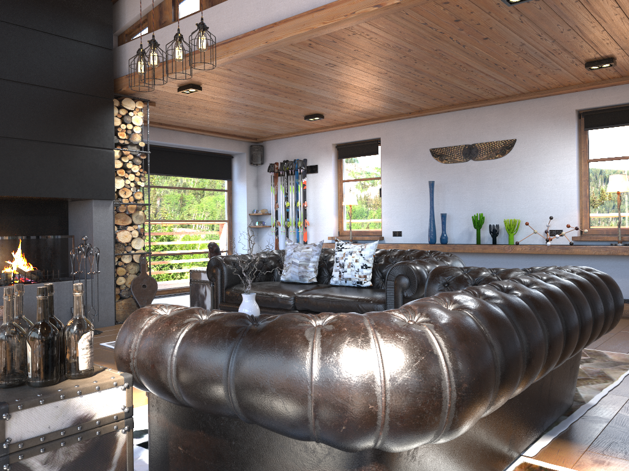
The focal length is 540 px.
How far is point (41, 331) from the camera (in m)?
1.559
